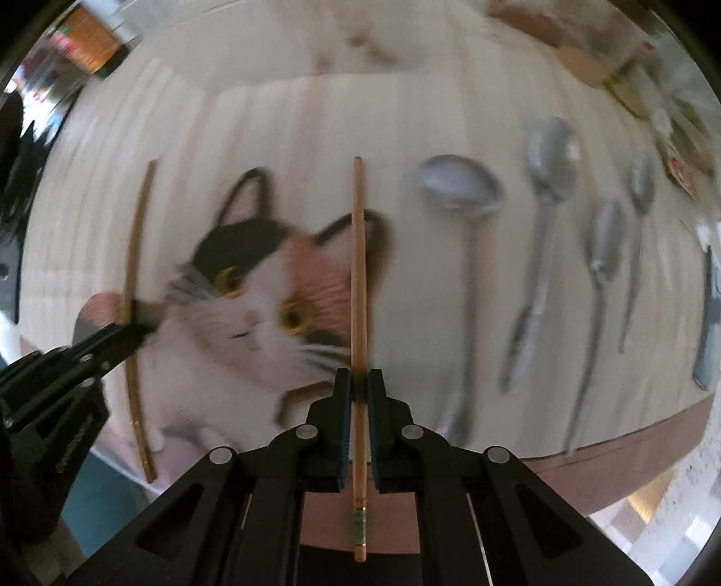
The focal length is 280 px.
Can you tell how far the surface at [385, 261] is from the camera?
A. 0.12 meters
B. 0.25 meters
A
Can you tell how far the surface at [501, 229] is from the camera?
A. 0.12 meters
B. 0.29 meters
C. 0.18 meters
A
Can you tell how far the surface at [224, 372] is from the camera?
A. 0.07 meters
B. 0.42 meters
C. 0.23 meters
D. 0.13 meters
D
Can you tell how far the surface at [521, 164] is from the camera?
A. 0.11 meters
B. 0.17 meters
A
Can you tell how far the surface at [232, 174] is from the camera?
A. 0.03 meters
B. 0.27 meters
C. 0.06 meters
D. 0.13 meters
D
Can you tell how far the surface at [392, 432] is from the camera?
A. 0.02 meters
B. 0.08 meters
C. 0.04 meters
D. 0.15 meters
B
